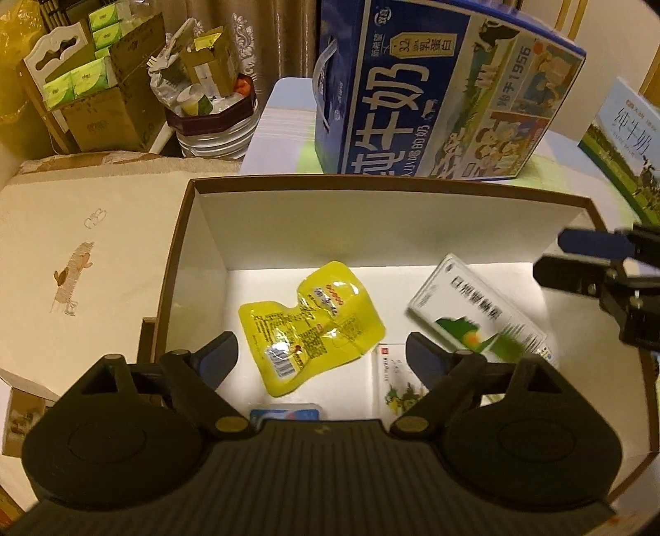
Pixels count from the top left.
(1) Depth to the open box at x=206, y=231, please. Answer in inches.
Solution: ~8.5 inches.
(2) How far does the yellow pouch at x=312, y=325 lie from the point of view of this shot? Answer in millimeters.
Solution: ~241 millimeters.
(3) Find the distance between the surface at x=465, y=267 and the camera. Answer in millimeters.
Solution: ~257 millimeters.
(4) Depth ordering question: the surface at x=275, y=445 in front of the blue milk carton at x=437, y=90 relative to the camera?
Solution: Yep.
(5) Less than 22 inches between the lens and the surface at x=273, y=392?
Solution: Yep.
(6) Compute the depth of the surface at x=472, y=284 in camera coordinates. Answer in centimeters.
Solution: ~25.1 centimeters.
